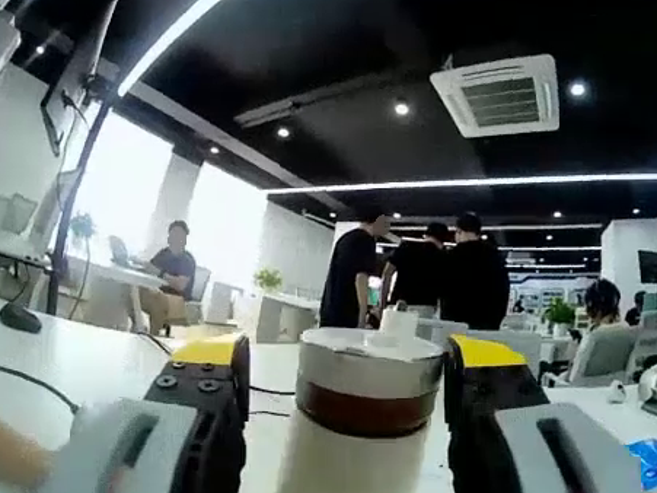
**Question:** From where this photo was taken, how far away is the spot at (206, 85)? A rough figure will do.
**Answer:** About 305 cm.

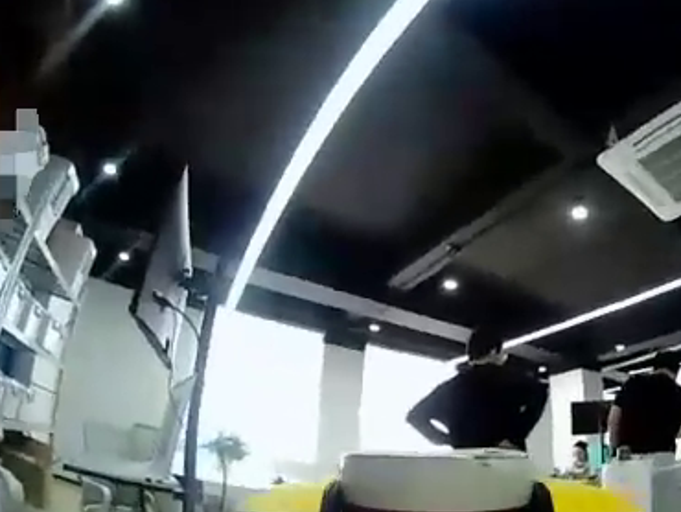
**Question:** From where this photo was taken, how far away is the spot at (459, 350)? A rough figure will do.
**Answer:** About 525 cm.

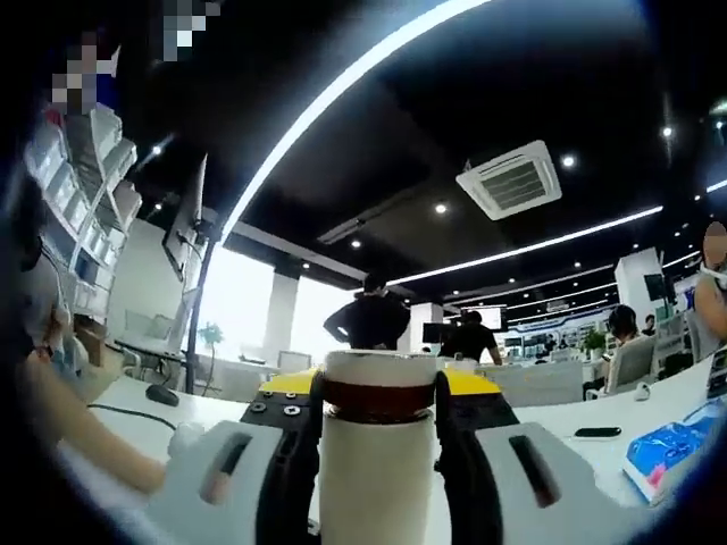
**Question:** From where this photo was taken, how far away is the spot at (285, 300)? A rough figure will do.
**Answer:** About 487 cm.

